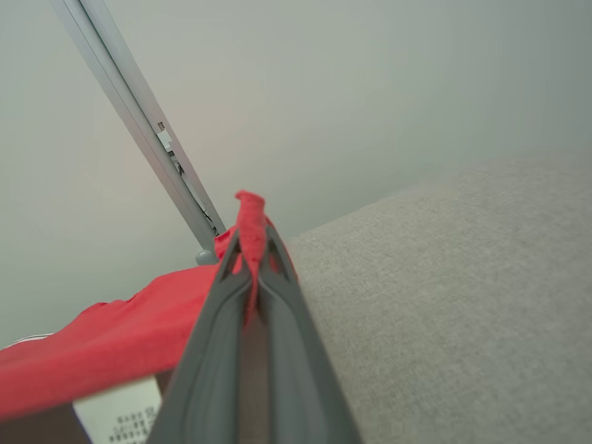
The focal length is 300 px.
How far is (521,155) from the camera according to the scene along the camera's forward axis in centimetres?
32.5

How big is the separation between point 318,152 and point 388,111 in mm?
141

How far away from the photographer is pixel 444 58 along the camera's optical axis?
1.753 feet

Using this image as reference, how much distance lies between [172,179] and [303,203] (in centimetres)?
25.7

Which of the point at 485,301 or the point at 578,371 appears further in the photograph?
the point at 485,301

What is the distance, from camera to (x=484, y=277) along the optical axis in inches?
8.10

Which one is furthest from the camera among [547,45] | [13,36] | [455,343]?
[547,45]

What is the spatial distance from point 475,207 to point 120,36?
520mm

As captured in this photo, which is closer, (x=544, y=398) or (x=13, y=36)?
(x=544, y=398)

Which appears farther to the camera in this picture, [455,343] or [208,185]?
[208,185]

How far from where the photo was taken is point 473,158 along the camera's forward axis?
635 mm

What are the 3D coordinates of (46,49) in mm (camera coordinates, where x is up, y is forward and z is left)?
(264, 401, 377)

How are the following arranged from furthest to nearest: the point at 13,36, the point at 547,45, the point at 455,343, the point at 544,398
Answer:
1. the point at 547,45
2. the point at 13,36
3. the point at 455,343
4. the point at 544,398

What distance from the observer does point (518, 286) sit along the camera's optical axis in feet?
0.632

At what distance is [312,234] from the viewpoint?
334mm

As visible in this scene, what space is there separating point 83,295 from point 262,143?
0.505 meters

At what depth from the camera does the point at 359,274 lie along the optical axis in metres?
0.242

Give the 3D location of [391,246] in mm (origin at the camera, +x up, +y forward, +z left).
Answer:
(-20, 261, -78)

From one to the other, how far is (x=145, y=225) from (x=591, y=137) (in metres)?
0.926

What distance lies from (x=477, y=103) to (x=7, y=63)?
0.797 m

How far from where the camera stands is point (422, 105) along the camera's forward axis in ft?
1.858

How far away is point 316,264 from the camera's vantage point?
272mm

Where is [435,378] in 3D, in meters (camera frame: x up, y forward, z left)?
(-0.080, 0.161, -0.070)
